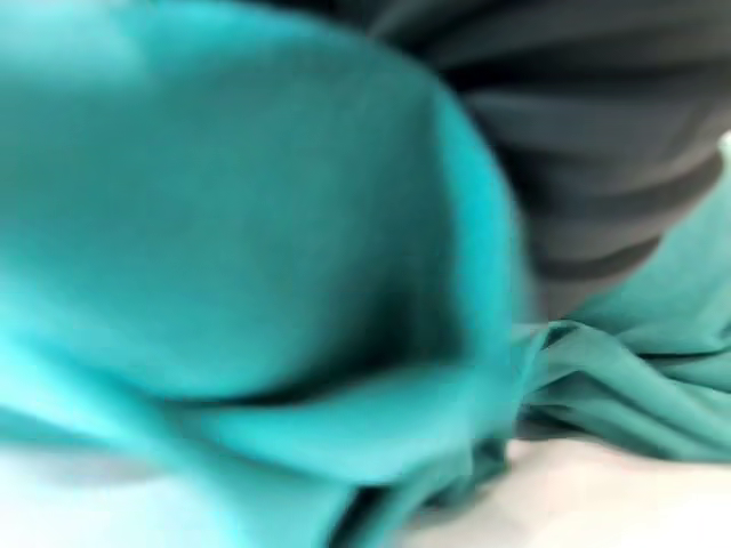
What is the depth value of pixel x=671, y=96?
That's 5.0 cm.
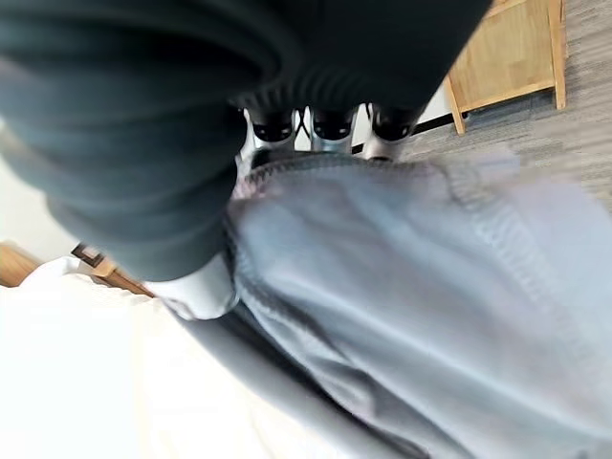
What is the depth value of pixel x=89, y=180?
That's 5.8 cm.
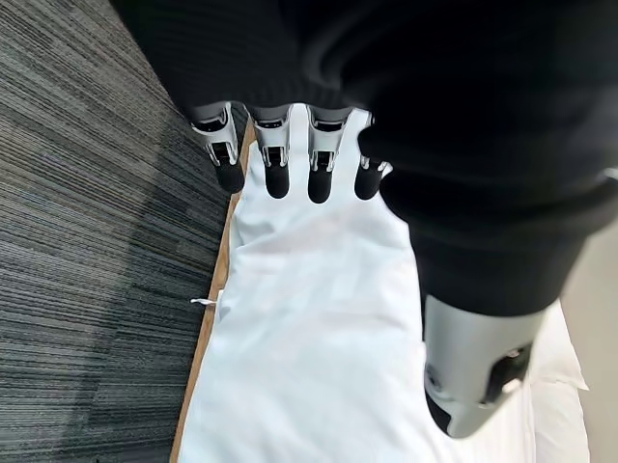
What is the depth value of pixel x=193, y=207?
That's 74.7 cm.
